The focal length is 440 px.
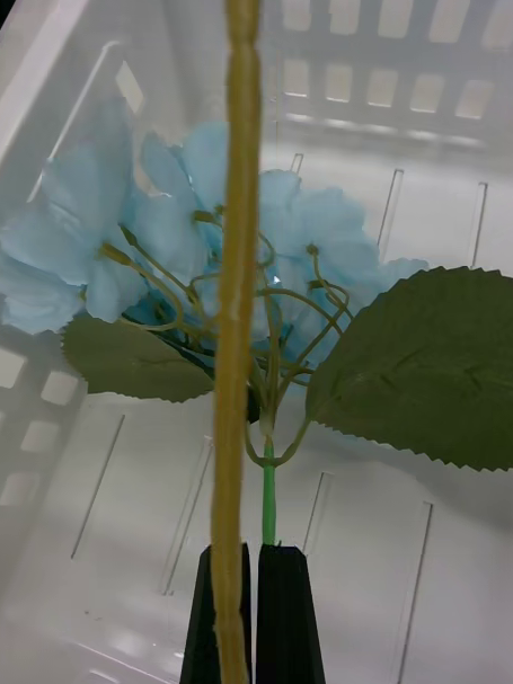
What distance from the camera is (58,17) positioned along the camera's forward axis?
0.612 ft

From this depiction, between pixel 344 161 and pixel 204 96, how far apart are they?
98 millimetres

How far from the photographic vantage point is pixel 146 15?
225 millimetres

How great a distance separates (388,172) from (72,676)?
0.30 meters

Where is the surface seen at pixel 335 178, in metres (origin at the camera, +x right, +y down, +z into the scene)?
(0.048, -0.099, 0.265)

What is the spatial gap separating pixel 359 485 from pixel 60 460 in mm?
154

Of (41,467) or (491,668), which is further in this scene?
(41,467)

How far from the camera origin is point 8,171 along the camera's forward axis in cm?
17.1

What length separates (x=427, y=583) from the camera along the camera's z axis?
19.8cm

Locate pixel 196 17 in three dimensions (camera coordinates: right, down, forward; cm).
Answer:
(-3.3, -17.8, 23.8)

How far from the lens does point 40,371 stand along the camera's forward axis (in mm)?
211

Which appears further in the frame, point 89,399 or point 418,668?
point 89,399

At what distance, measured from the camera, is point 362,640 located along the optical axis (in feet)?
0.63

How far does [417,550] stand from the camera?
0.20m

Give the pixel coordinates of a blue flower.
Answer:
[213,248]

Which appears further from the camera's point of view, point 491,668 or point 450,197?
point 450,197

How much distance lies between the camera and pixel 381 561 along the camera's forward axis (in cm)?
19.9

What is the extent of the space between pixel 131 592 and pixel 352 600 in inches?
4.02
